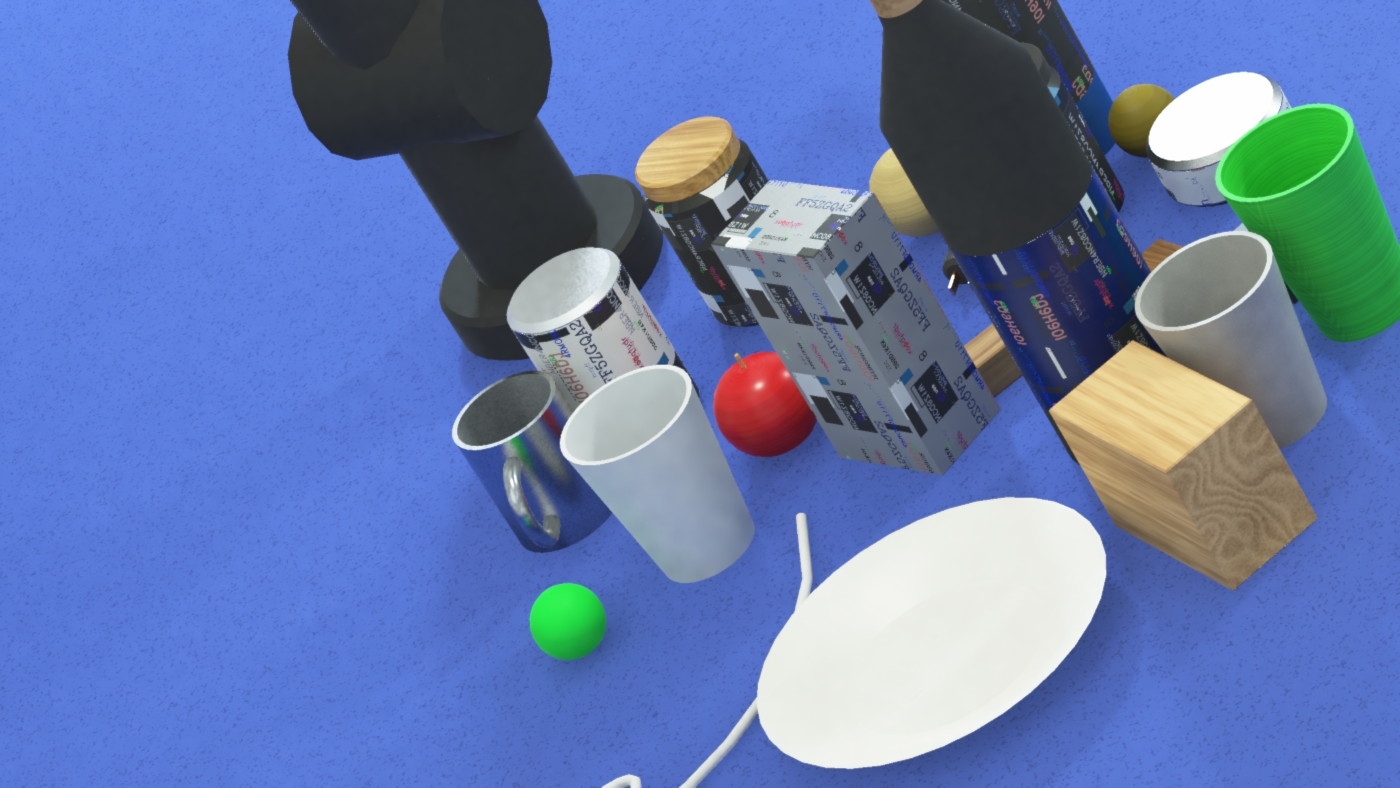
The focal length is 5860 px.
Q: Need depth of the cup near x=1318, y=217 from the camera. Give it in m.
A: 3.10
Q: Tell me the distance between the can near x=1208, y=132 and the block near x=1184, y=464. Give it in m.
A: 0.38
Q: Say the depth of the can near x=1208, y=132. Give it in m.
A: 3.33
